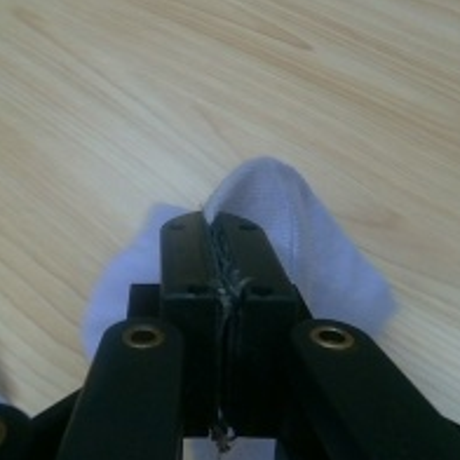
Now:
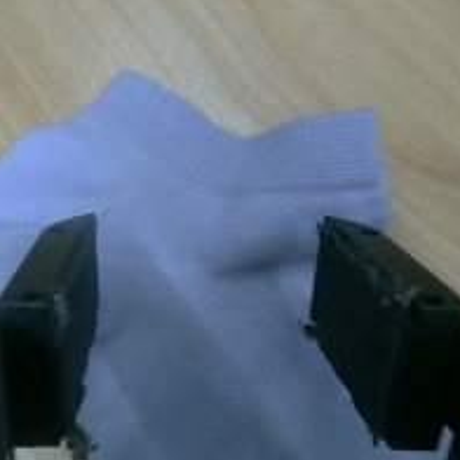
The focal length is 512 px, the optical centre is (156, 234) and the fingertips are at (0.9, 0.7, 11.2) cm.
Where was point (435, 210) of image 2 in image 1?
[381, 247]
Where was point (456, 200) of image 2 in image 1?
[392, 237]
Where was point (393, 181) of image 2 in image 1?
[350, 236]
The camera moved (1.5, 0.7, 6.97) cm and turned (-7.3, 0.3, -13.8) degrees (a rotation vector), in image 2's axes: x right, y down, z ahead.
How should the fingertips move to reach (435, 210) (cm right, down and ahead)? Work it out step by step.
In image 1: (381, 247)
Lens distortion: small
Corrected for the turn = (381, 247) rotated by (7.3, -0.3, 13.8) degrees = (376, 235)
Shift in x = 376 - 435 = -59 px
Pixels from centre = 376 - 156 = 220 px
Depth = (focal length · move right - pixels from centre · move ahead) / shift = (512 · 1.5 - 220 · 6.97) / (-59) = (768 - 1533.4) / (-59) = -765.4 / (-59) = 13.0 cm
Right of the camera = (x - centre x) · depth / focal length = (435 - 156) · 13.0 / 512 = 7.1 cm
Down from the camera = (y - centre y) · depth / focal length = (210 - 234) · 13.0 / 512 = -0.6 cm
From the fingertips = (right, down, depth) - fingertips = (7.1, -0.6, 13.0) - (0.9, 0.7, 11.2) = (6.2, -1.3, 1.8) cm
Between the fingers? no
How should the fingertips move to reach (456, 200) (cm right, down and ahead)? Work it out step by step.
In image 1: (392, 237)
Lens distortion: small
Corrected for the turn = (392, 237) rotated by (7.3, -0.3, 13.8) degrees = (389, 228)
Shift in x = 389 - 456 = -67 px
Pixels from centre = 389 - 156 = 233 px
Depth = (focal length · move right - pixels from centre · move ahead) / shift = (512 · 1.5 - 233 · 6.97) / (-67) = (768 - 1624.01) / (-67) = -856.01 / (-67) = 12.8 cm
Right of the camera = (x - centre x) · depth / focal length = (456 - 156) · 12.8 / 512 = 7.5 cm
Down from the camera = (y - centre y) · depth / focal length = (200 - 234) · 12.8 / 512 = -0.9 cm
From the fingertips = (right, down, depth) - fingertips = (7.5, -0.9, 12.8) - (0.9, 0.7, 11.2) = (6.6, -1.6, 1.6) cm
Between the fingers? no
